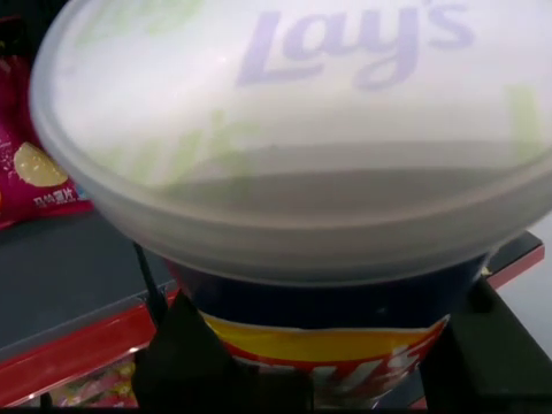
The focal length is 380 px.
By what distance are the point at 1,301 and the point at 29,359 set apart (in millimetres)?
77

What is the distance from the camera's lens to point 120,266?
0.363m

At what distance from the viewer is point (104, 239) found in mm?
394

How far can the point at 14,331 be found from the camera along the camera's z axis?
31.7 centimetres

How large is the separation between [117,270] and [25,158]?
0.158 meters

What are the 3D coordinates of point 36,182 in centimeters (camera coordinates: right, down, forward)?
(-24.8, -2.6, 40.2)

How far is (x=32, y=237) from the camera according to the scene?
1.336ft

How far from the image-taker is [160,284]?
343 millimetres

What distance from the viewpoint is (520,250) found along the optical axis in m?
0.871

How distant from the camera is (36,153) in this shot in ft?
1.323

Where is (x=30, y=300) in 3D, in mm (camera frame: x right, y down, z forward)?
(-217, 83, 341)

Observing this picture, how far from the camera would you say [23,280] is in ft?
1.182

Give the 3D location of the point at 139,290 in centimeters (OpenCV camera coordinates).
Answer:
(-12.0, 7.4, 33.8)

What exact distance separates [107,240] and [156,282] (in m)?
0.086

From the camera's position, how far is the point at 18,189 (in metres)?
0.394
